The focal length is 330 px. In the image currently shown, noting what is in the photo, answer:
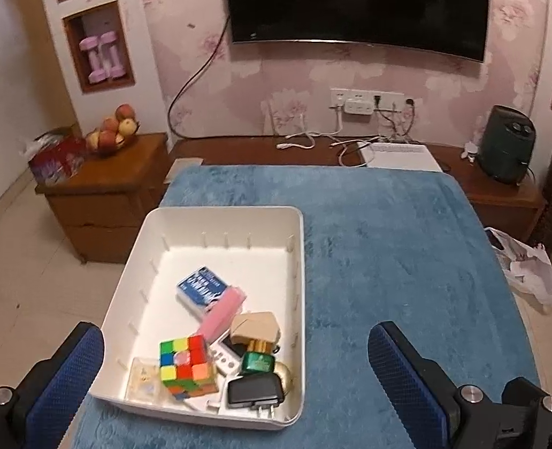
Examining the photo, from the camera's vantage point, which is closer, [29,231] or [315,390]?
[315,390]

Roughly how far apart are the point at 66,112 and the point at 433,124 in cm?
269.2

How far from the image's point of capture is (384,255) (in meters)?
0.55

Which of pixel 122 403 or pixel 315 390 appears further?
pixel 315 390

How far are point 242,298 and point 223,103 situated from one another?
1.20 m

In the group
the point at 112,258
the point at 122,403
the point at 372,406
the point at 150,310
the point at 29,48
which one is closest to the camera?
the point at 122,403

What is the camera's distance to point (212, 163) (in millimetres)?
1354

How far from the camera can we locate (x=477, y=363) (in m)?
0.38

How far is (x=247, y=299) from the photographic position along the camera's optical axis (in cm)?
48.2

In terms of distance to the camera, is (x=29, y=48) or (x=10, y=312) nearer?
(x=10, y=312)

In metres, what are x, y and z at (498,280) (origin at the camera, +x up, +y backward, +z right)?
(-0.095, -0.488, 0.407)

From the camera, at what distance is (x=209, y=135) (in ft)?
4.97

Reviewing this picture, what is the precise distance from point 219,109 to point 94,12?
74.7cm

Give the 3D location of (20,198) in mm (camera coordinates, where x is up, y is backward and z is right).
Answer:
(215, -1907, -1895)

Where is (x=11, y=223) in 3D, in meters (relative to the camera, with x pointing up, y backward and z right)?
(0.017, -1.693, -1.777)

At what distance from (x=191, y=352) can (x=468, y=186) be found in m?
1.29

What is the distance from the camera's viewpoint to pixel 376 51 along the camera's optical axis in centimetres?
119.9

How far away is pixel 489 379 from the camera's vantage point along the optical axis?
0.36m

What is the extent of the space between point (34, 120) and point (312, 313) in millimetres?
2720

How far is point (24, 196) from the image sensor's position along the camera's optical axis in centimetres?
193.0

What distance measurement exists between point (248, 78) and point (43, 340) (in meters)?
1.47

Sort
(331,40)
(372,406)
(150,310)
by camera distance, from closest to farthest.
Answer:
(372,406) → (150,310) → (331,40)

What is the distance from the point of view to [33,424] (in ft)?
0.17
